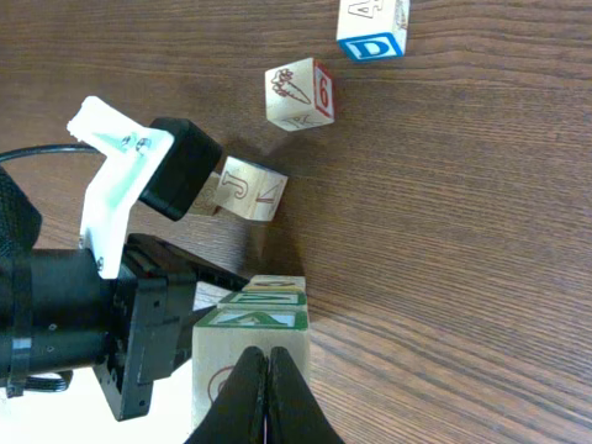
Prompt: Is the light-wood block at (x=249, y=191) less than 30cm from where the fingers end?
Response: Yes.

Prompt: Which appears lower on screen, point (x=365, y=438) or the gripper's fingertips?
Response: Point (x=365, y=438).

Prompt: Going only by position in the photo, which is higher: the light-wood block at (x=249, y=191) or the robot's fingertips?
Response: The light-wood block at (x=249, y=191).

